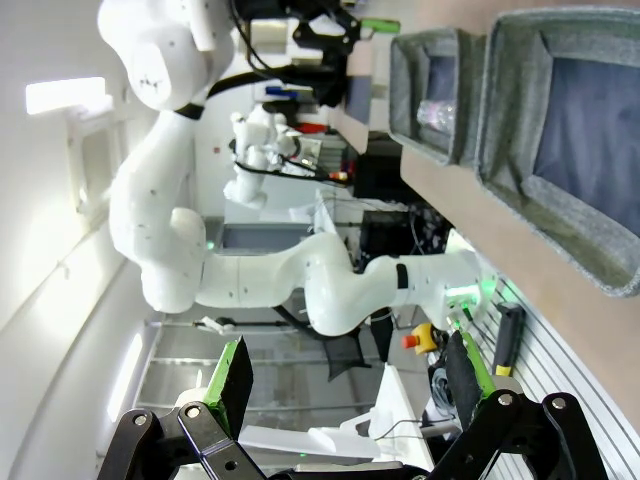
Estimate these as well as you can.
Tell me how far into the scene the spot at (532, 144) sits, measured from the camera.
around 398 millimeters
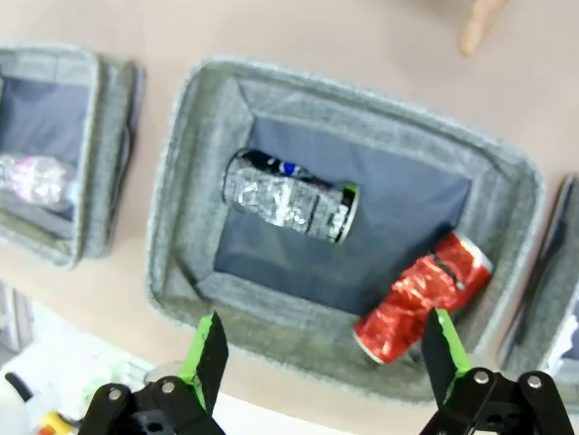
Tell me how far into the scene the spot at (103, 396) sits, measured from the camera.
around 96 millimeters
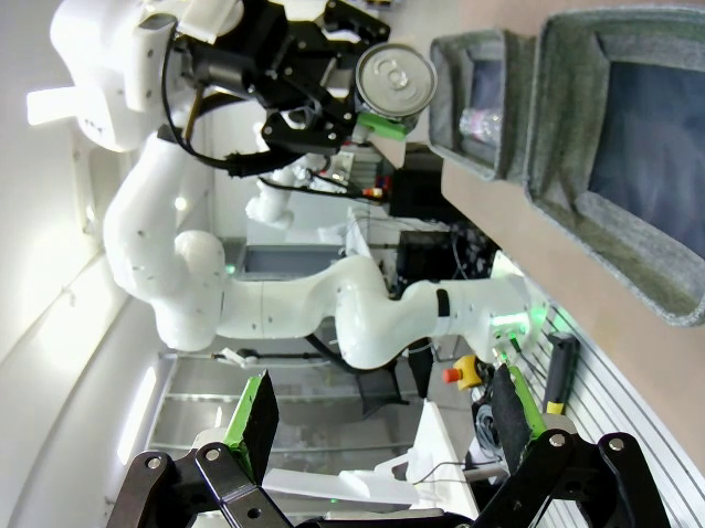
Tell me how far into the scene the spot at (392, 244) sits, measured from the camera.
around 3055 millimeters
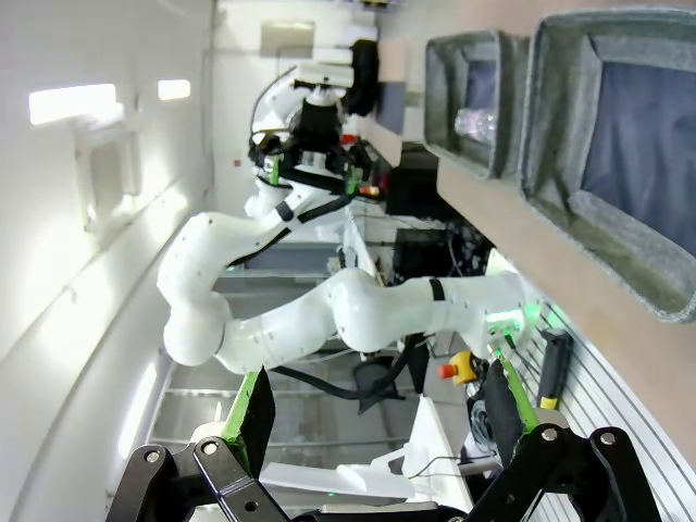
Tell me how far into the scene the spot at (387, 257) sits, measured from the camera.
around 3150 millimeters
